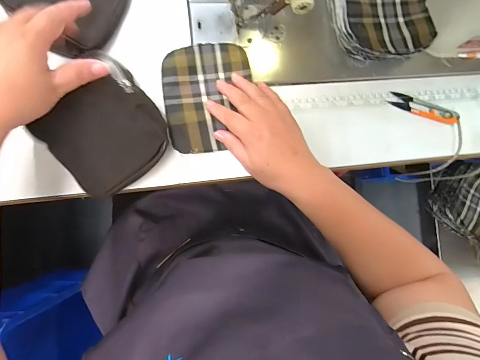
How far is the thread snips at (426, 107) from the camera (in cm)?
39.3
